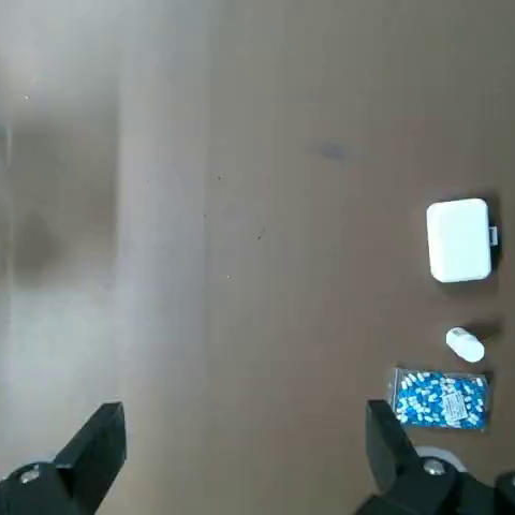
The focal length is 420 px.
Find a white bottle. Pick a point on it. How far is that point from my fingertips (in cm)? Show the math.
Where the fingertips would meet: at (249, 404), depth ~ 15.6 cm
White bottle: at (465, 343), depth ~ 55.4 cm
Ahead = object depth - fingertip depth = 55.4 - 15.6 = 39.8 cm
Right of the fingertips ~ 26.8 cm
Down from the fingertips ~ 5.9 cm
Straight-line distance = sqrt(ahead**2 + right**2 + down**2) = sqrt(39.8**2 + 26.8**2 + 5.9**2) = 48.3 cm
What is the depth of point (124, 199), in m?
0.598
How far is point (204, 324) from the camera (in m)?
0.613
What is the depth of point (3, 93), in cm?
59.0
